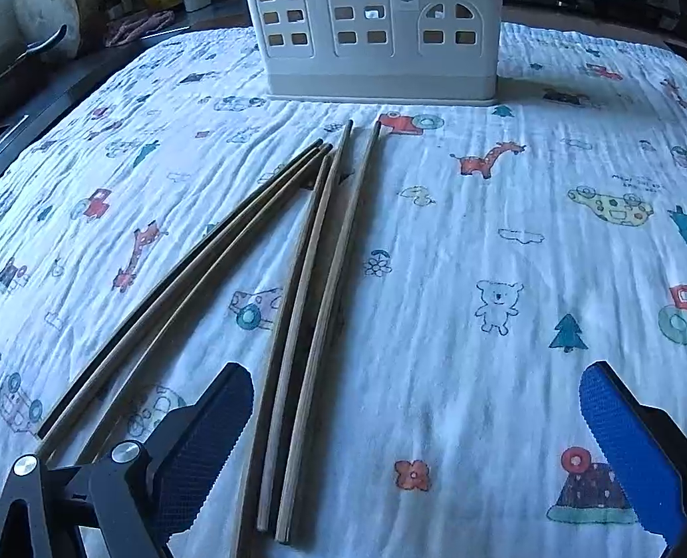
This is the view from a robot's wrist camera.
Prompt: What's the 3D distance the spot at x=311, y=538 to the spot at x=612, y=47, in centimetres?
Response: About 51.0 cm

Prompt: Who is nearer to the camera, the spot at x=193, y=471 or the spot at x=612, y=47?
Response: The spot at x=193, y=471

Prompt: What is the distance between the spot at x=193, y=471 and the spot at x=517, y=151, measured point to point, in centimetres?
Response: About 23.1 cm

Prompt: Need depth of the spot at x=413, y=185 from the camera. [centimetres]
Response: About 21.3 cm

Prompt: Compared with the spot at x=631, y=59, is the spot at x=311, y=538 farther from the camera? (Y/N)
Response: N

